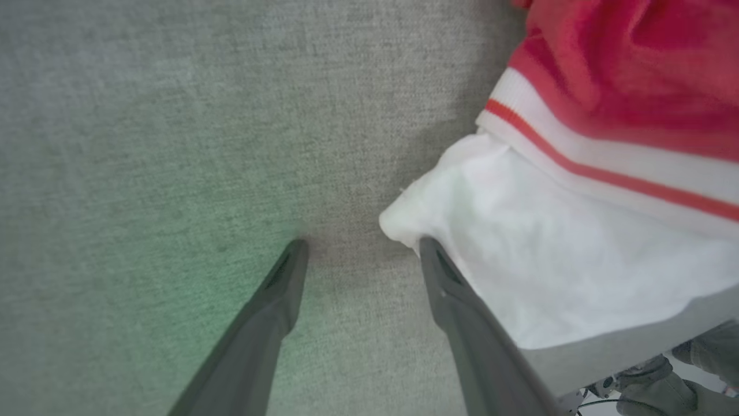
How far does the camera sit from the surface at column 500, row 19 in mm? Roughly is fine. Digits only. 88
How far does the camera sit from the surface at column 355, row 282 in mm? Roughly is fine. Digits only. 102
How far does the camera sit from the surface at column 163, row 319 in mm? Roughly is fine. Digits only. 91
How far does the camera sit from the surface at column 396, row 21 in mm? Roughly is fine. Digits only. 83
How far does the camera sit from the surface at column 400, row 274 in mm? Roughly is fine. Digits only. 105
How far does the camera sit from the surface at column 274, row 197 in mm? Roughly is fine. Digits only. 88
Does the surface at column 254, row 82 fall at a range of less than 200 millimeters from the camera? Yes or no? yes
